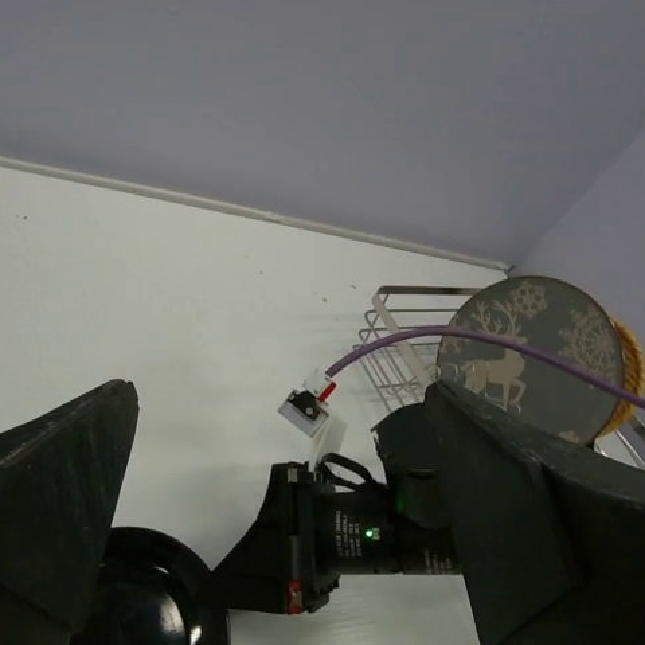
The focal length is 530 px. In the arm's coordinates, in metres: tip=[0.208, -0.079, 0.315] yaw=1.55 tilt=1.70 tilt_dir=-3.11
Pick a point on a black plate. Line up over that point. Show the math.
Black plate: pixel (151, 577)
Spot straight below the gripper: below the picture
Gap right in the picture ≈ 0.016 m
Gap up in the picture ≈ 0.060 m
Picture right, in the arm's axes = (cos(yaw), sin(yaw)) = (cos(1.55), sin(1.55)) = (0.021, 1.000)
Picture up, in the arm's axes = (-sin(yaw), cos(yaw)) = (-1.000, 0.021)
Move = gap right · picture right + gap up · picture up = 0.016 · (0.021, 1.000) + 0.060 · (-1.000, 0.021) = (-0.060, 0.017) m
Target = tip + move = (0.208, -0.079) + (-0.060, 0.017) = (0.148, -0.062) m
Distance to move = √((-0.060)² + 0.017²) = 0.062 m
Lined up to begin with (within 0.02 m)? 0.062 ≥ 0.02, so no
